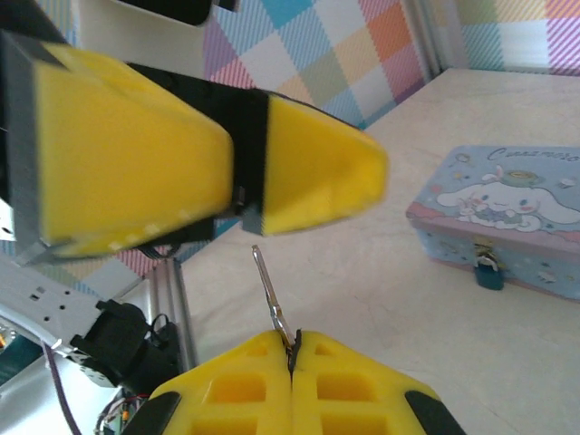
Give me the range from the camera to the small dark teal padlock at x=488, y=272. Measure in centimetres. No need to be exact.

35 centimetres.

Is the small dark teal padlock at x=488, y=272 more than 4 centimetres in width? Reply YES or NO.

NO.

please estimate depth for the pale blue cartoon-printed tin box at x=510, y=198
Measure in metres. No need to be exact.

0.34 metres.

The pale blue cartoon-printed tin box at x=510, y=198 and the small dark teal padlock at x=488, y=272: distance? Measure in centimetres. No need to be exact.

7 centimetres.

